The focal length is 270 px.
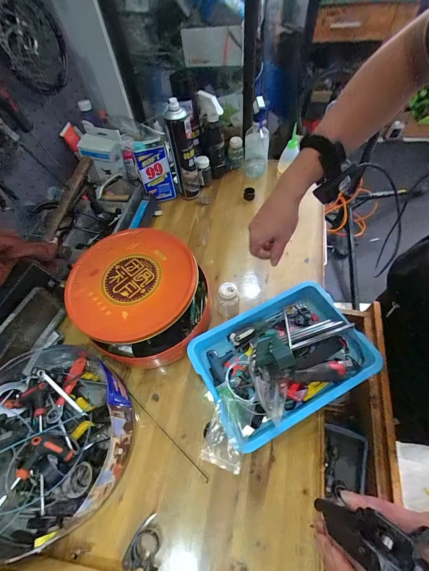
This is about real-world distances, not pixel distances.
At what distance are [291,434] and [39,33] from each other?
1.014 meters

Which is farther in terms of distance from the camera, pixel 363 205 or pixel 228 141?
pixel 363 205

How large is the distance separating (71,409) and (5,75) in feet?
2.324

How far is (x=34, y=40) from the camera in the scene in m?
0.598

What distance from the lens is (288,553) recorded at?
40.5 centimetres

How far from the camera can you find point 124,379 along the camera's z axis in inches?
22.05

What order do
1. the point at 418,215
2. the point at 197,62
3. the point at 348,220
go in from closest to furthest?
1. the point at 197,62
2. the point at 348,220
3. the point at 418,215

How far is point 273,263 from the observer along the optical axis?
1.613 feet

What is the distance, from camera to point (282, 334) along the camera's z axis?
0.551m

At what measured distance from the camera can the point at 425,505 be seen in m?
1.018

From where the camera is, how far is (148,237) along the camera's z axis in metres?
0.621

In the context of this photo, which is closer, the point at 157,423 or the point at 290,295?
the point at 157,423

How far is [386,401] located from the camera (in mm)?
532

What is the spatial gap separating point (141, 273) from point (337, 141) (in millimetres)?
425

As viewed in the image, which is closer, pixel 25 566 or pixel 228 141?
pixel 25 566

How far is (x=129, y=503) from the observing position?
1.465 feet

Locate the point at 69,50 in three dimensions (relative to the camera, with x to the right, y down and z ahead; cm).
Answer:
(-38.3, -62.3, 70.6)

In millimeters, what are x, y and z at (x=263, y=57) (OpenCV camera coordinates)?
(203, -939, 1097)

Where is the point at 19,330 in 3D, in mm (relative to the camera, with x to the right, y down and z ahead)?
(-413, 96, 565)

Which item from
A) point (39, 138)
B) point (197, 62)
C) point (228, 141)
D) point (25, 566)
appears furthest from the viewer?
point (228, 141)

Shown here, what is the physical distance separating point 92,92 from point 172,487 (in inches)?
48.25

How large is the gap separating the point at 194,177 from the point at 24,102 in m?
0.434

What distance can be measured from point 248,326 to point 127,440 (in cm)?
30.8
